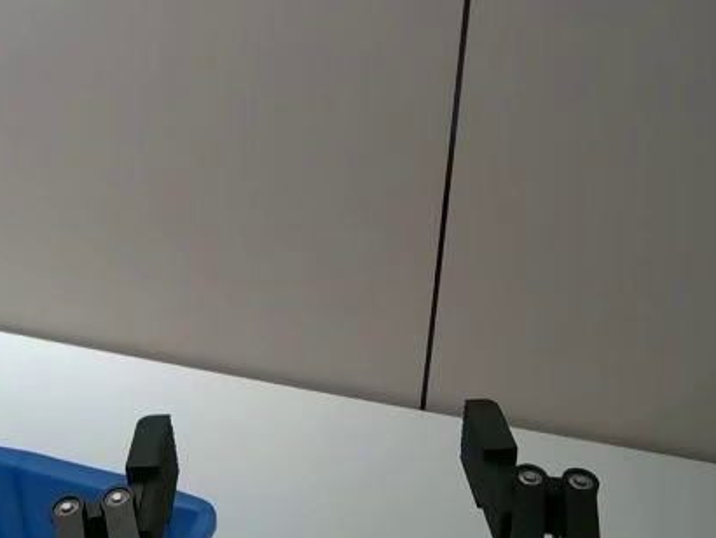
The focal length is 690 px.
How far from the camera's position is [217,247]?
22.60 inches

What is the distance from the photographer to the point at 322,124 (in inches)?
20.18

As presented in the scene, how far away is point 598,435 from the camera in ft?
1.838

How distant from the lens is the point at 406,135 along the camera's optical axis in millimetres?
502

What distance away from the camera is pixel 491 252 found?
521 mm

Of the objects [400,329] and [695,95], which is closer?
[695,95]

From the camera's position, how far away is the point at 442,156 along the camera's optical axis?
50.2 centimetres

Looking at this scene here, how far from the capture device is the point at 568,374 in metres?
0.545

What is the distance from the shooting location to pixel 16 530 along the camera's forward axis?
0.400m

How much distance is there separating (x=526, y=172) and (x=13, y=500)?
393mm

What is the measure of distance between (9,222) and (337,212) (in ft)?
1.041

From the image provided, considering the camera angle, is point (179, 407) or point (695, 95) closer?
point (695, 95)

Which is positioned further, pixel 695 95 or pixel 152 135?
pixel 152 135

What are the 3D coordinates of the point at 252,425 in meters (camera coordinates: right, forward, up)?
(-0.084, 0.541, -0.123)

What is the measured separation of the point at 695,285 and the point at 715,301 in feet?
0.056

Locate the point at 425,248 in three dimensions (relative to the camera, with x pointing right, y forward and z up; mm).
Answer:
(50, 533, 16)

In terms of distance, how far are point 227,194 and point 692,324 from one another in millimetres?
358

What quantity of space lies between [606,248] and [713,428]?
0.162 meters

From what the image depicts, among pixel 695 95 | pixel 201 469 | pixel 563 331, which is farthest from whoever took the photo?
pixel 563 331

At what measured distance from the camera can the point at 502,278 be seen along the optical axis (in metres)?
0.527

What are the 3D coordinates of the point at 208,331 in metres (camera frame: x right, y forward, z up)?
(-0.134, 0.608, -0.055)

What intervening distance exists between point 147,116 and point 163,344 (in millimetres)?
209

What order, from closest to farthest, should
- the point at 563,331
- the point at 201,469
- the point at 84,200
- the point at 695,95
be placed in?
the point at 695,95 → the point at 201,469 → the point at 563,331 → the point at 84,200
